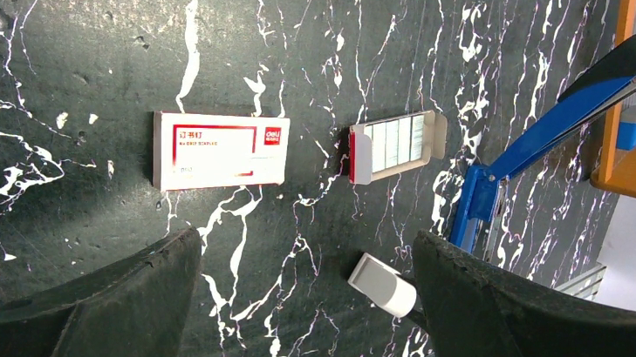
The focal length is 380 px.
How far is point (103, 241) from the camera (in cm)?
18.5
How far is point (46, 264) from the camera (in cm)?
17.3
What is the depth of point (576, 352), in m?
0.057
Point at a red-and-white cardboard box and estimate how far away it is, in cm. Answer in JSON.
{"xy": [216, 151], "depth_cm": 18.8}
